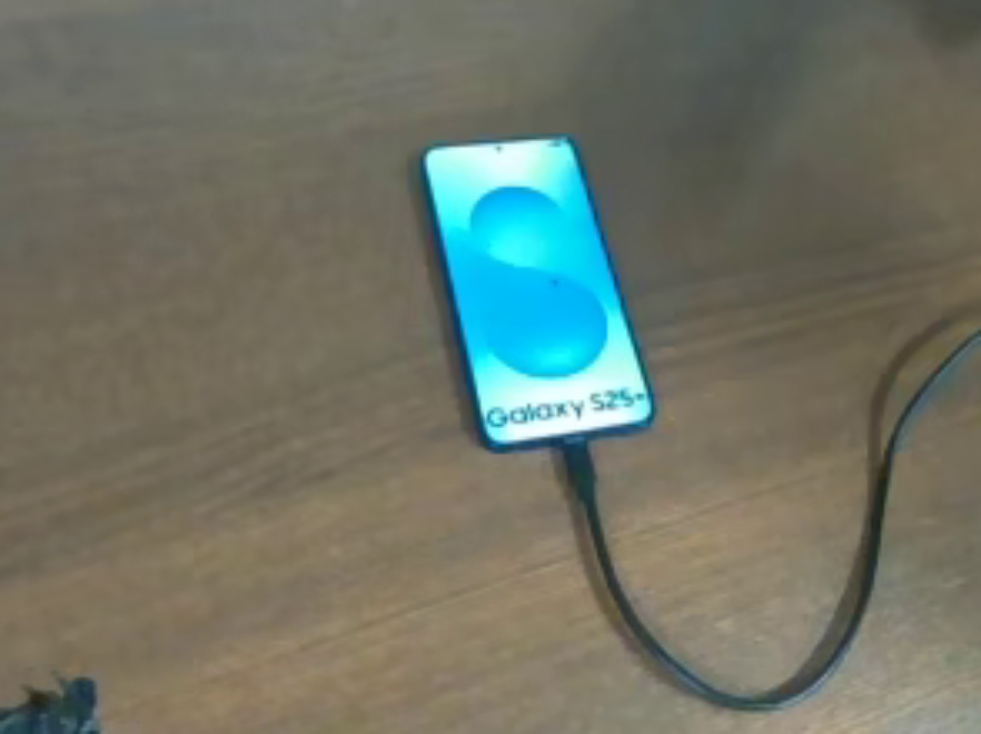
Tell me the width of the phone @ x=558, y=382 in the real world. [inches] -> Probably around 2.9 inches.
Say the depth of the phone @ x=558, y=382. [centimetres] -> Its depth is about 46.3 centimetres.
